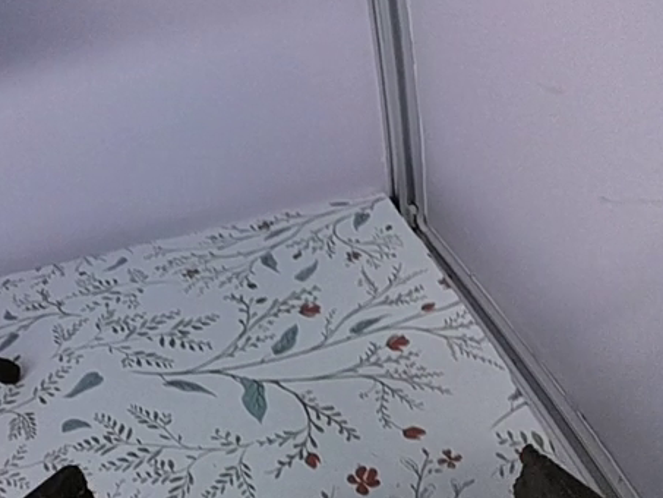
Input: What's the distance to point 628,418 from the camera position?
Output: 23.8 cm
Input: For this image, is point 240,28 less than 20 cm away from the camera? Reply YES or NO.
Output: NO
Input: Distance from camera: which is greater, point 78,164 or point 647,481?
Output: point 78,164
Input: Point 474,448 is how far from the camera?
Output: 24.4 cm
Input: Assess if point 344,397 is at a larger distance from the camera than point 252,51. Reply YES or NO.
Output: NO
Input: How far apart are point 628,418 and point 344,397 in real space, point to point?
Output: 16.9 cm
